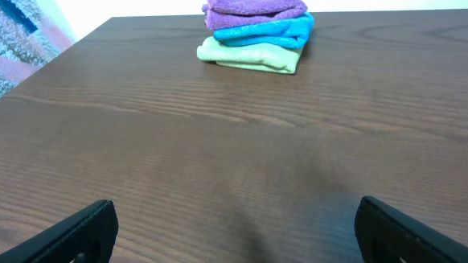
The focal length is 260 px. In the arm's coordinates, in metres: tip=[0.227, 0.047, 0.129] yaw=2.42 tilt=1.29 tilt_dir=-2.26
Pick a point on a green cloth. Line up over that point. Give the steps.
Green cloth: pixel (262, 57)
Spot straight below the gripper: below the picture
Offset right in the picture ≈ 0.034 m
Offset up in the picture ≈ 0.303 m
Picture right, in the arm's axes = (cos(yaw), sin(yaw)) = (cos(2.42), sin(2.42)) = (-0.751, 0.661)
Picture up, in the arm's axes = (-sin(yaw), cos(yaw)) = (-0.661, -0.751)
Move = offset right × picture right + offset up × picture up = 0.034 × (-0.751, 0.661) + 0.303 × (-0.661, -0.751) = (-0.226, -0.205) m
Target = tip + move = (0.227, 0.047) + (-0.226, -0.205) = (0.001, -0.158) m
Length of the move = √((-0.226)² + (-0.205)²) = 0.305 m
Already lined up (within 0.02 m)? 0.305 ≥ 0.02, so no
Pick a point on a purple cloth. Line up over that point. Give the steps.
Purple cloth: pixel (246, 2)
Spot straight below the gripper: below the picture
Offset right in the picture ≈ 0.015 m
Offset up in the picture ≈ 0.346 m
Picture right, in the arm's axes = (cos(yaw), sin(yaw)) = (cos(2.42), sin(2.42)) = (-0.751, 0.661)
Picture up, in the arm's axes = (-sin(yaw), cos(yaw)) = (-0.661, -0.751)
Move = offset right × picture right + offset up × picture up = 0.015 × (-0.751, 0.661) + 0.346 × (-0.661, -0.751) = (-0.240, -0.250) m
Target = tip + move = (0.227, 0.047) + (-0.240, -0.250) = (-0.013, -0.203) m
Length of the move = √((-0.240)² + (-0.250)²) = 0.347 m
Already lined up (within 0.02 m)? 0.347 ≥ 0.02, so no
